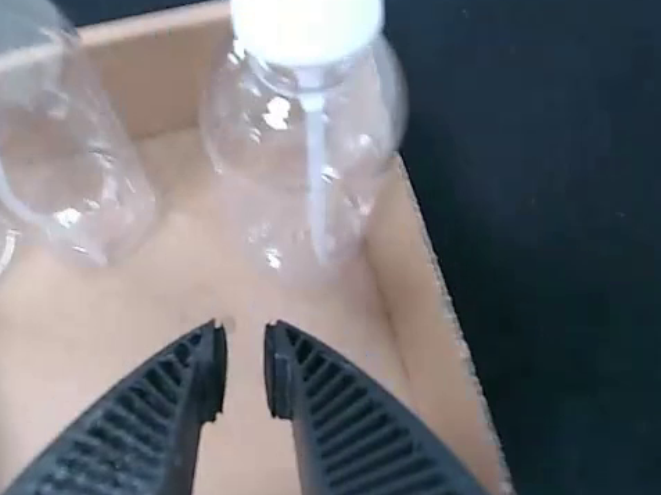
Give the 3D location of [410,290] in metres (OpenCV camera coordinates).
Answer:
(0.022, 0.012, 0.175)

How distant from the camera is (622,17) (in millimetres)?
232

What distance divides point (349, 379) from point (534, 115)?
0.143m

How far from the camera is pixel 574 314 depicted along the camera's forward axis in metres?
0.201

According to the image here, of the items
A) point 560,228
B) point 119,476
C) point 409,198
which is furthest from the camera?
point 560,228

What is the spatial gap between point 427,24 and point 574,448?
5.85 inches

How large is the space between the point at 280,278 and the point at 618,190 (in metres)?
0.114

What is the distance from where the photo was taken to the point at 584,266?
0.205m

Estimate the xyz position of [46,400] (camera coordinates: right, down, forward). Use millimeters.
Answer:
(-87, 47, 187)

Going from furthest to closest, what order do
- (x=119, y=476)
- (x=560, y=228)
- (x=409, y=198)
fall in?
(x=560, y=228)
(x=409, y=198)
(x=119, y=476)

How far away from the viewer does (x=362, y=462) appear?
0.093 meters

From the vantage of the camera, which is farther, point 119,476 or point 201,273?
point 201,273

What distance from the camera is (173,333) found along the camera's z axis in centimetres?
19.5

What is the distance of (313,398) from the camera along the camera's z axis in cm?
10.7

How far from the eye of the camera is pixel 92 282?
19.9cm

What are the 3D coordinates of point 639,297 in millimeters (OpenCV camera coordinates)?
(96, 16, 203)

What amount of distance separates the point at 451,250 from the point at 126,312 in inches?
4.16

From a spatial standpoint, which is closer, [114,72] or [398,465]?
[398,465]

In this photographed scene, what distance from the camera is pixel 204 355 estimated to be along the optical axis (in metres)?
0.116

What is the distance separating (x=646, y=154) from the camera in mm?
217

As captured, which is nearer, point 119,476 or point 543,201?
point 119,476

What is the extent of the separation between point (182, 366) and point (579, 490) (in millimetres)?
133
